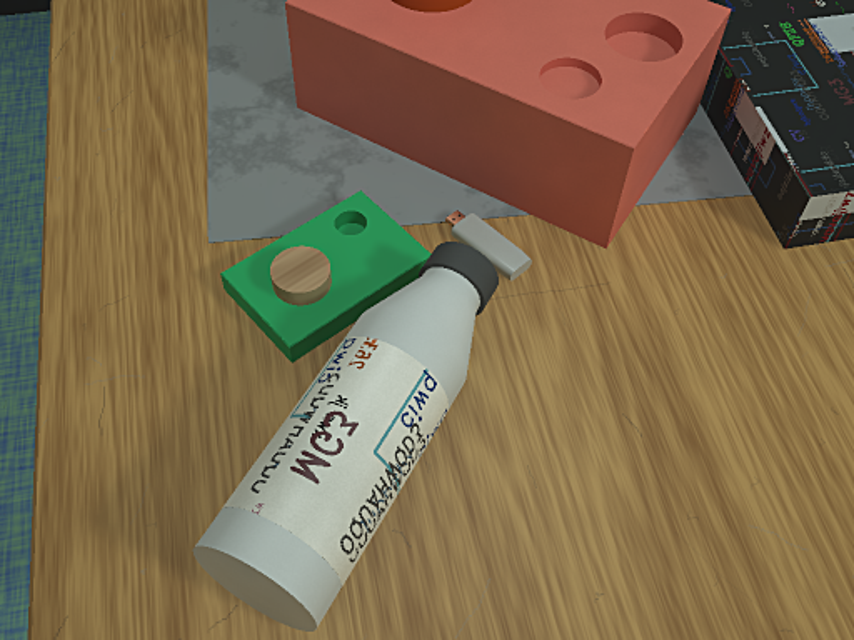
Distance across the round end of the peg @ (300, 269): 2.5 centimeters
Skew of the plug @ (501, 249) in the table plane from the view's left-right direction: 46 degrees
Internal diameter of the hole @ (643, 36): 3.4 centimeters
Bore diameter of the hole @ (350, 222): 1.4 centimeters
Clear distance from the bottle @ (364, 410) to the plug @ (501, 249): 2.1 centimeters
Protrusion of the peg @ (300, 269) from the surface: 0.9 centimeters
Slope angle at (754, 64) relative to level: 0 degrees
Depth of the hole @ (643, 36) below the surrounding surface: 1.0 centimeters
